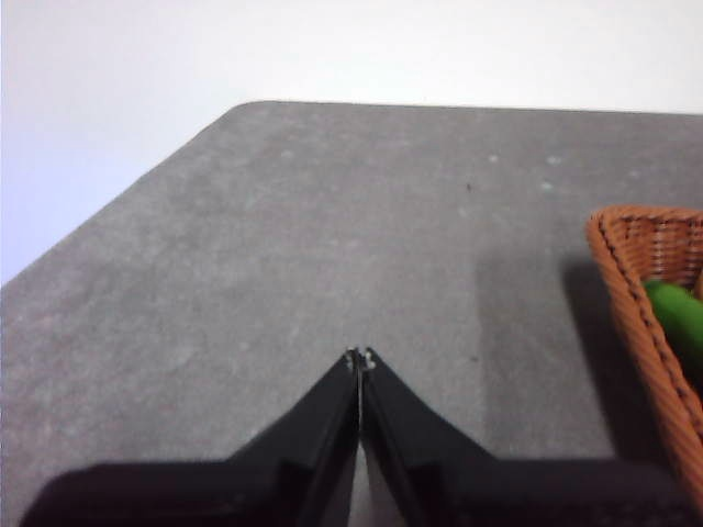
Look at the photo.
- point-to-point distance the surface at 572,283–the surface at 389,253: 138 mm
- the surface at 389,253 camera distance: 399 mm
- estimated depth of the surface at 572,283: 363 mm
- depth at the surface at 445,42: 670 mm
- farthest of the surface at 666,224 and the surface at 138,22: the surface at 138,22
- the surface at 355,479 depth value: 237 mm
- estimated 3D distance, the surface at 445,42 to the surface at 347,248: 408 mm
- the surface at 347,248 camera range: 406 mm
